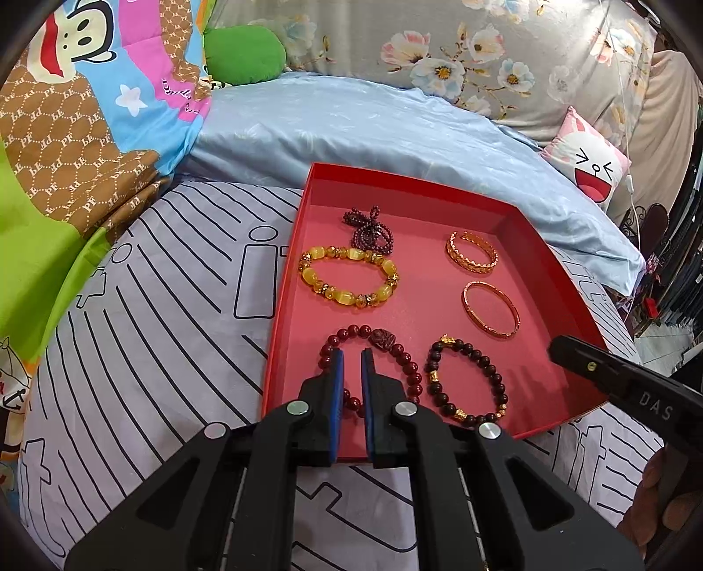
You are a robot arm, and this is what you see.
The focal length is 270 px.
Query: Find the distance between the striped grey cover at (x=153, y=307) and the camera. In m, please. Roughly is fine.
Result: Maybe 0.16 m.
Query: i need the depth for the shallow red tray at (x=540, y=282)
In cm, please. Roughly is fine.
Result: Depth: 23 cm.
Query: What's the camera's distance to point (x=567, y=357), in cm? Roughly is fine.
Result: Close to 12 cm.
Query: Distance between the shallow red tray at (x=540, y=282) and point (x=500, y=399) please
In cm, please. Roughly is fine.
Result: Just about 14 cm.
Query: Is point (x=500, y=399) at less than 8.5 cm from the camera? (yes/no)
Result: no
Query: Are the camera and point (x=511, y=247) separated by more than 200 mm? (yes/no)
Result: yes
